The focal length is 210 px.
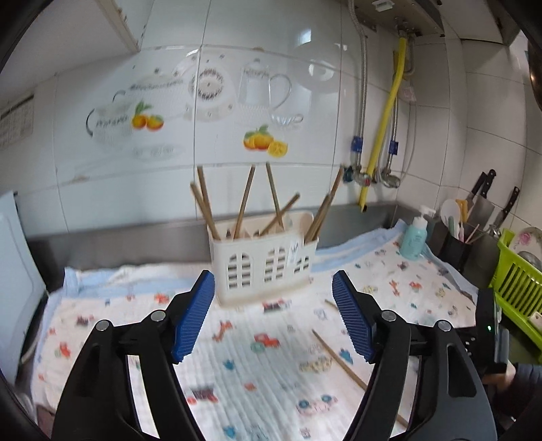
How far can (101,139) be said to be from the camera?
0.906 ft

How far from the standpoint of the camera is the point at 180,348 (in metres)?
0.061

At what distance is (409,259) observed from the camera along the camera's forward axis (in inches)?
20.29

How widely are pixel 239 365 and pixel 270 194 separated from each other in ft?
1.149

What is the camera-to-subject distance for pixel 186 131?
0.345 m

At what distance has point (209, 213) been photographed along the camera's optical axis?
259mm

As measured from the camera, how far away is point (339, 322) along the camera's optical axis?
325mm

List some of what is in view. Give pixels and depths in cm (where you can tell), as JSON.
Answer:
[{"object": "green dish rack", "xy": [518, 285]}, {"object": "cream plastic holder", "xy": [264, 268], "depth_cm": 33.9}]

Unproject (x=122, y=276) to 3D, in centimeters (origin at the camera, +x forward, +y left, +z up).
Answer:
(34.1, 31.6, -11.9)

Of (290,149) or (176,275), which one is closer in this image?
(176,275)

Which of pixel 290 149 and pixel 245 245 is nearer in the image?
pixel 245 245

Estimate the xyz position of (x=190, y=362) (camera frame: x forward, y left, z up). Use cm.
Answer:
(23.2, 12.0, -20.6)

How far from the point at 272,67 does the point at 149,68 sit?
0.250 metres

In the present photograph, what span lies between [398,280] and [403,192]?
0.355 metres

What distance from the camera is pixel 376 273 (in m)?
0.455

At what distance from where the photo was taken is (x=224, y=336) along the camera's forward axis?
0.288 m

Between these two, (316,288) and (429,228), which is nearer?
(316,288)

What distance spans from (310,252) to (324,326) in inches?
5.49
